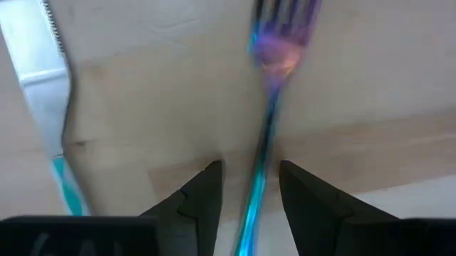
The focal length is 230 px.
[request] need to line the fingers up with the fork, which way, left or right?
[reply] right
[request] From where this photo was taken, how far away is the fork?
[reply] 8.7 centimetres
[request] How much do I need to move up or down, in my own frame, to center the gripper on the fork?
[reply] up by 6.5 centimetres
